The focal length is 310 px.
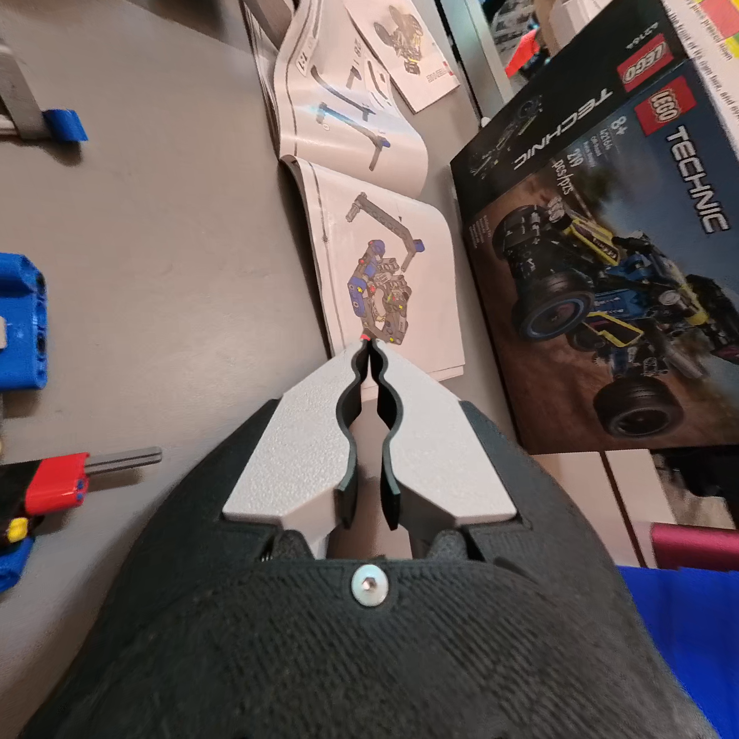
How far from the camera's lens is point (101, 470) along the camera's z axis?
0.08 m

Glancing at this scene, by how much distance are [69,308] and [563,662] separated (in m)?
0.14

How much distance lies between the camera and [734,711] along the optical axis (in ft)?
0.47

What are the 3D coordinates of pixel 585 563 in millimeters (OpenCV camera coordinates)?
(39, 35, 56)

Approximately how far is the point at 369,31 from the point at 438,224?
18.9 cm

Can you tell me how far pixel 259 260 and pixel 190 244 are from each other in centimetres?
2.7

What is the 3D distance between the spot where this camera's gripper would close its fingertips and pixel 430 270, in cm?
7.7

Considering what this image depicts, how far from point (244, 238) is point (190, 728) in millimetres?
148

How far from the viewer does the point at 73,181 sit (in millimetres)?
105

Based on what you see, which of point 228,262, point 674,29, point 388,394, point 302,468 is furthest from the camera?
point 674,29

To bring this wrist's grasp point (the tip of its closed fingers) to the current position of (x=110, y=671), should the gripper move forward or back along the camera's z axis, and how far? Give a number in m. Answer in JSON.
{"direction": "back", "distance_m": 0.112}

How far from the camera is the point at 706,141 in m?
0.15

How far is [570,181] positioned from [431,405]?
19.9 cm

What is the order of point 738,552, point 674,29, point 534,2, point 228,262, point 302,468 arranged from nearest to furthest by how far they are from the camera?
1. point 302,468
2. point 228,262
3. point 674,29
4. point 534,2
5. point 738,552

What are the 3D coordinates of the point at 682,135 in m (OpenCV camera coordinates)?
(0.159, -0.119, 0.158)

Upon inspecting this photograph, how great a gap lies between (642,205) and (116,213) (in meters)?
0.25

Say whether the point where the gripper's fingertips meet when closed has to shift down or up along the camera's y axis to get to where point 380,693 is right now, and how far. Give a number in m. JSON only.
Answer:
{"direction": "down", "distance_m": 0.056}

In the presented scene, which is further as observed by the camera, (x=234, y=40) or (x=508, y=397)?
(x=508, y=397)

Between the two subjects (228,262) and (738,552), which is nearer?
(228,262)

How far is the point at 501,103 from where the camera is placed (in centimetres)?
42.5

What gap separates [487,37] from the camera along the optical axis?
47.0 centimetres

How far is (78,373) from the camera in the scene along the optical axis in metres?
0.09

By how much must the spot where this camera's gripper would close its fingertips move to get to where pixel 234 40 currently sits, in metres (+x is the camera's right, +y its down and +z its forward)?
(-0.072, -0.160, 0.012)

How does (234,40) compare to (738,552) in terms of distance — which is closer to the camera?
(234,40)

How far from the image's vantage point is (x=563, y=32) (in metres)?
0.26

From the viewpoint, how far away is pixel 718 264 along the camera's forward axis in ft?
0.49

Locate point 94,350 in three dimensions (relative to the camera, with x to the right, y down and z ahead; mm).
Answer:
(-86, -6, 97)
